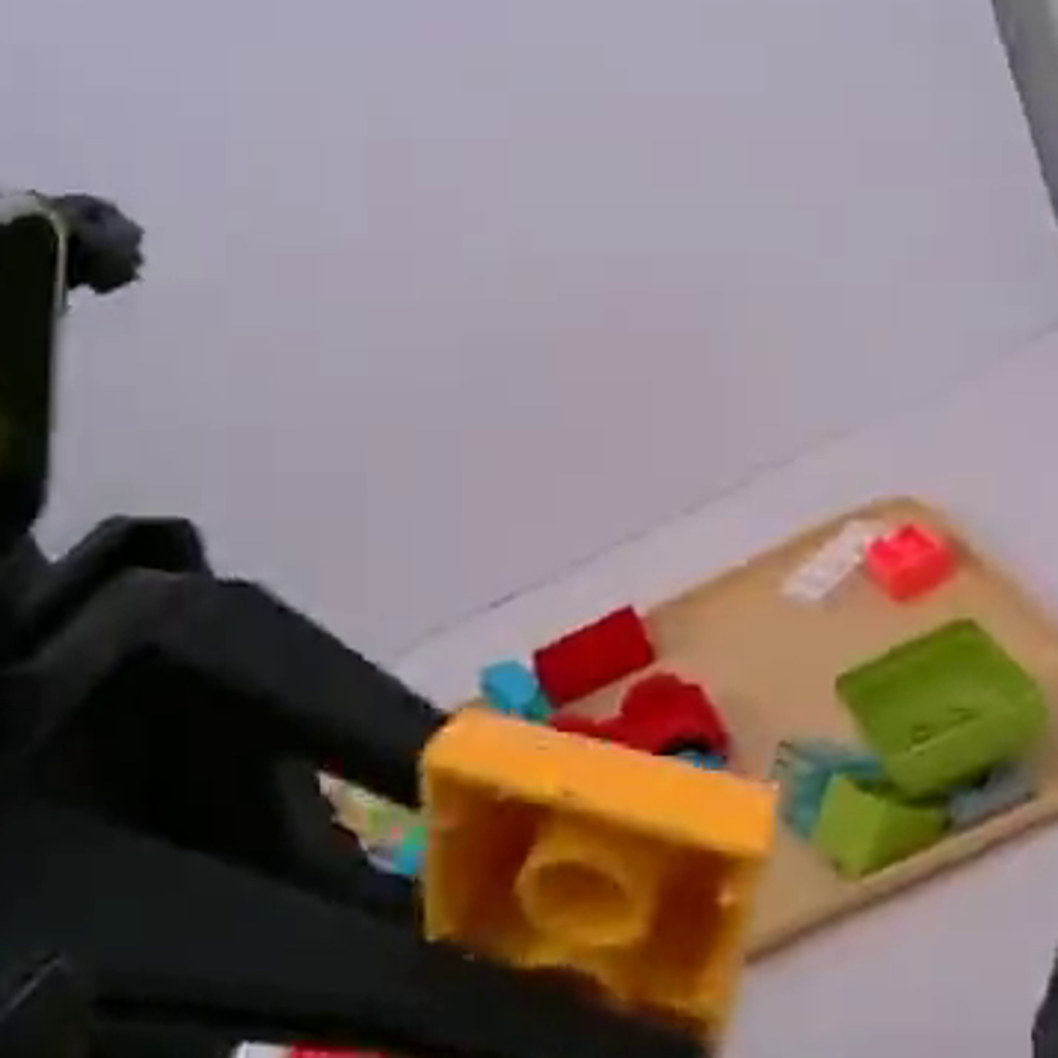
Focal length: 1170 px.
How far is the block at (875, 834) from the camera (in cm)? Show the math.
True size: about 3.8 cm
Opposite edges: (820, 816), (918, 849)
Apparent size = sqrt((918 - 820)^2 + (849 - 816)^2) = 103 px
Depth = focal length * true size / apparent size = 1170 * 3.8 / 103 = 43.2 cm
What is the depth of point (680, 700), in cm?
54.5
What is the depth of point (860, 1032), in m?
0.392
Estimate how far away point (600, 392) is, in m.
0.753
